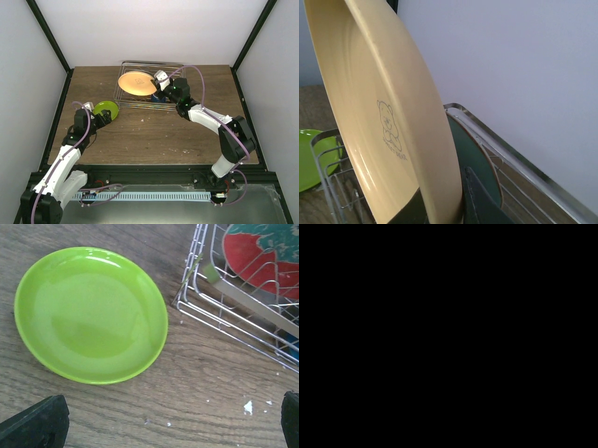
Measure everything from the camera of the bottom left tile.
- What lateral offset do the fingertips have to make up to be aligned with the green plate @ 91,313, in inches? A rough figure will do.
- Left: 3 in.
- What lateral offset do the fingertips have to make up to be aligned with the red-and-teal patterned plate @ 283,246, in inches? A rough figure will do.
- Right: 6 in.
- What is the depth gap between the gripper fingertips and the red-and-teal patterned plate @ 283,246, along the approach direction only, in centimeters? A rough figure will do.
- 24 cm.
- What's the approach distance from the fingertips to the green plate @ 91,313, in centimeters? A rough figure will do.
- 16 cm.
